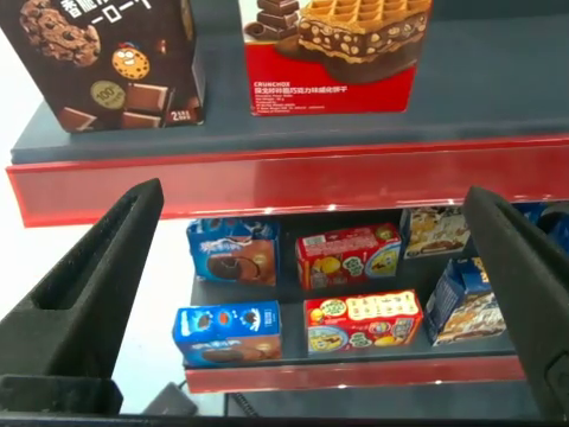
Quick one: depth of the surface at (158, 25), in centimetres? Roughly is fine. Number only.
19

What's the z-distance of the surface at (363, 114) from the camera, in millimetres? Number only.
231

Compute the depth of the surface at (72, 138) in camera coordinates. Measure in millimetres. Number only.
226

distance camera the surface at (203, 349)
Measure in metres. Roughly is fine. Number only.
0.48

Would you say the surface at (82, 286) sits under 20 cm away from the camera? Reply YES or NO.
YES

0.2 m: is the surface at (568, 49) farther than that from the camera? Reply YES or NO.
YES

